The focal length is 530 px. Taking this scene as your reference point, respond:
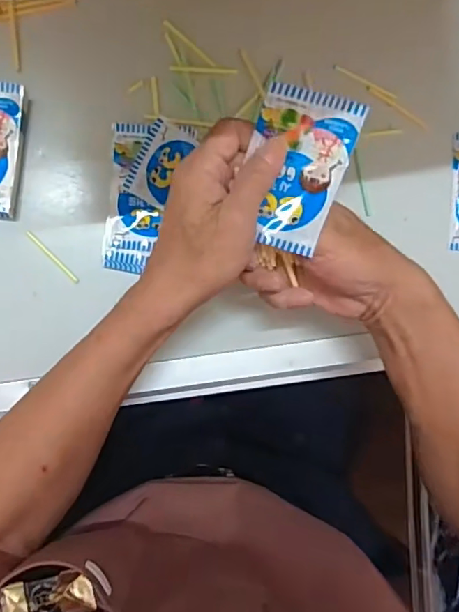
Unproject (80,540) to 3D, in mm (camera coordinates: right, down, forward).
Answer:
(-97, 152, 338)

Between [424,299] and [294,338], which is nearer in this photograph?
[424,299]

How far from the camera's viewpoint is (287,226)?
34.9 centimetres

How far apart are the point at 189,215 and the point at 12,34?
0.250 m

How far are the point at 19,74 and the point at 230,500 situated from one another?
383 millimetres

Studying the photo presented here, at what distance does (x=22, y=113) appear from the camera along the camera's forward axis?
417 mm

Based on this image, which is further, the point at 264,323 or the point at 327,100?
the point at 264,323

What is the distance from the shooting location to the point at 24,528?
0.348 m

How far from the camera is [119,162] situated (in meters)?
0.435

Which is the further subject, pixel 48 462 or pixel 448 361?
pixel 448 361

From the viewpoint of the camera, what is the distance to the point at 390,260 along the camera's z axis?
35.7cm

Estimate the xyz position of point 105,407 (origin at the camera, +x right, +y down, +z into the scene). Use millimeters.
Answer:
(-85, 69, 357)

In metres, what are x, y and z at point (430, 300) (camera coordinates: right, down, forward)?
(0.135, -0.004, 0.371)

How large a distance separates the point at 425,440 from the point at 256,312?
16.0 centimetres

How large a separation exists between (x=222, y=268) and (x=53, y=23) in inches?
10.88

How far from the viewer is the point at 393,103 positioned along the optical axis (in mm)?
473

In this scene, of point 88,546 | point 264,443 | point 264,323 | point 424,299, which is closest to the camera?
point 88,546

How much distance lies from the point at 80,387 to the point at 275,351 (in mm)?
181

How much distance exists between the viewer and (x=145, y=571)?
30.4 cm

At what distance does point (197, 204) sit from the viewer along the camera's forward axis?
0.325m

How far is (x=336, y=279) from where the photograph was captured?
0.353 metres

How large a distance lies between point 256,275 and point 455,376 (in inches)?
5.96

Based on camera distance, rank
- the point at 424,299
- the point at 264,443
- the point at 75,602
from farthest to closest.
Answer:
the point at 264,443, the point at 424,299, the point at 75,602
